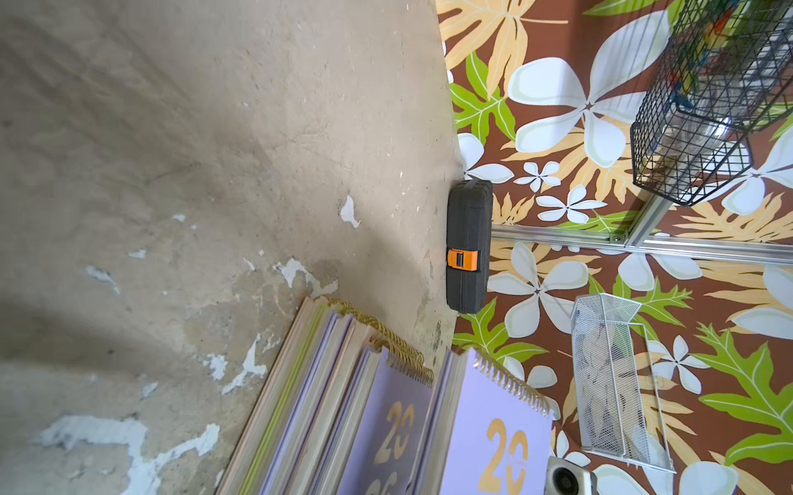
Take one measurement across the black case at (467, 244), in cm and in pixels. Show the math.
Actual span ≈ 24.6 cm
Edges: (464, 312), (471, 180)
Apparent span = √((471 - 464)² + (312 - 180)²) = 132 px
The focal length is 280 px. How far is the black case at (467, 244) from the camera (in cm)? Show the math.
Depth = focal length × actual span / apparent span = 280 × 24.6 / 132 = 52.2 cm
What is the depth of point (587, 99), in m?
0.460
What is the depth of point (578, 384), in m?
0.597
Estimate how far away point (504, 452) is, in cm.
17.0
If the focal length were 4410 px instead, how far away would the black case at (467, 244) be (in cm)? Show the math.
Depth = focal length × actual span / apparent span = 4410 × 24.6 / 132 = 821.9 cm
